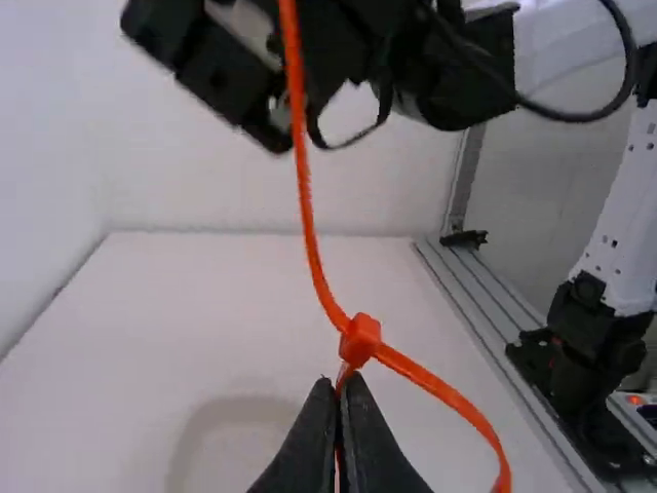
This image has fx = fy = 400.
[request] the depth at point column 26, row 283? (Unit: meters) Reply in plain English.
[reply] 0.601 metres or so.
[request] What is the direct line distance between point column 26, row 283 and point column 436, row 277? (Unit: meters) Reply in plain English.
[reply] 0.697 metres or so.
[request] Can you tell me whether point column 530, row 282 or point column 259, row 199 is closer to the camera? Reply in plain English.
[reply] Should be point column 259, row 199.
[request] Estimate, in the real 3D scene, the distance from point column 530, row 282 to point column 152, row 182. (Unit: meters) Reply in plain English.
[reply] 0.985 metres
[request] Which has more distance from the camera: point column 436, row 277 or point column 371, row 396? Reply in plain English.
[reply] Point column 436, row 277, by depth.
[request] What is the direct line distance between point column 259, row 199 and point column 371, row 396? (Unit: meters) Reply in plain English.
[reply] approx 0.863 metres
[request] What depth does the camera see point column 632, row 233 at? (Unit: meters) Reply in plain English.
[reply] Roughly 0.365 metres.
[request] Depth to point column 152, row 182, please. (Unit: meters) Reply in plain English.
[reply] 0.857 metres from the camera.
